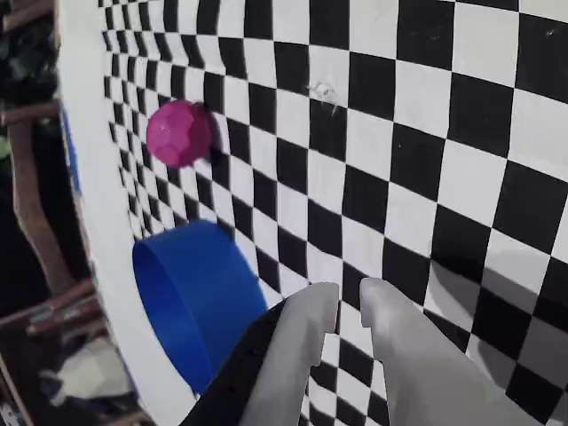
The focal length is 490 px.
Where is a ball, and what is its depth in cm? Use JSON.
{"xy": [178, 133], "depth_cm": 21.5}
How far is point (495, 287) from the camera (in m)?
0.135
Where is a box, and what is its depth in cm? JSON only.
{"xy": [199, 297], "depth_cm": 22.9}
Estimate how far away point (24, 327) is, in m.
1.157
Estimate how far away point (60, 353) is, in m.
1.239
